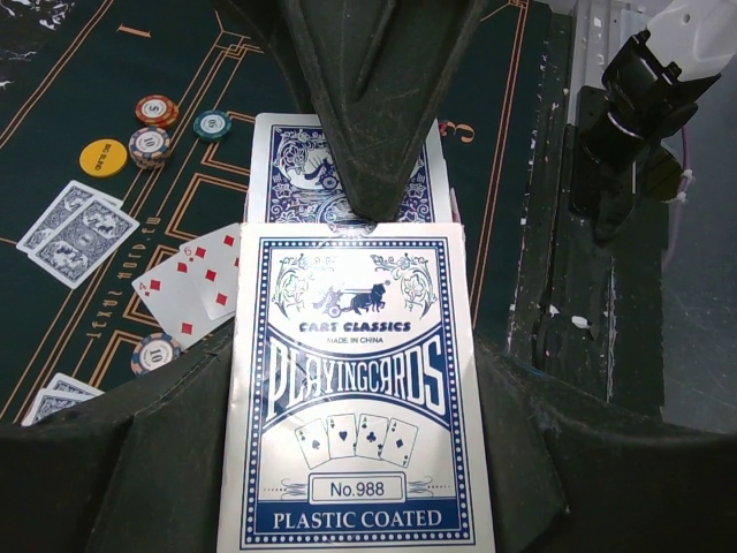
The estimate for the length of the thin playing card at pixel 93,233 is 86 millimeters.
